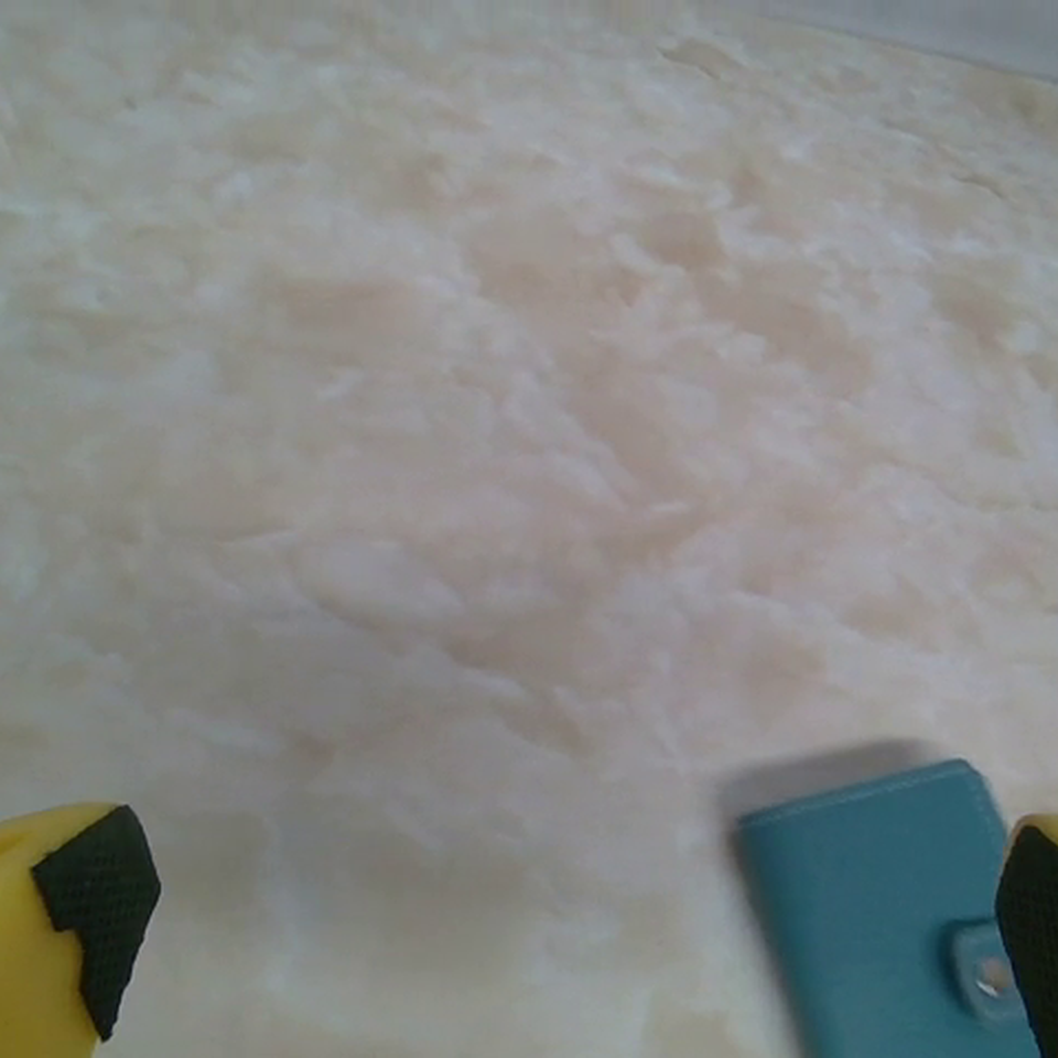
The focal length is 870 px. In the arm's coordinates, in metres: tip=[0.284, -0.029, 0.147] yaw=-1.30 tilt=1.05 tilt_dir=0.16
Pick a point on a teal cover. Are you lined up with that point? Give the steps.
Teal cover: pixel (871, 876)
Going straight down, the gripper lands at: (452, 989)
Error right in the picture ≈ 0.104 m
Error up in the picture ≈ 0.027 m
Picture right, in the arm's axes = (cos(yaw), sin(yaw)) = (cos(-1.30), sin(-1.30)) = (0.267, -0.964)
Picture up, in the arm's axes = (-sin(yaw), cos(yaw)) = (0.964, 0.267)
Move = error right × picture right + error up × picture up = 0.104 × (0.267, -0.964) + 0.027 × (0.964, 0.267) = (0.054, -0.093) m
Target = tip + move = (0.284, -0.029) + (0.054, -0.093) = (0.338, -0.122) m
Distance to move = √(0.054² + (-0.093)²) = 0.108 m
Lined up (within 0.02 m)? 0.108 ≥ 0.02, so no
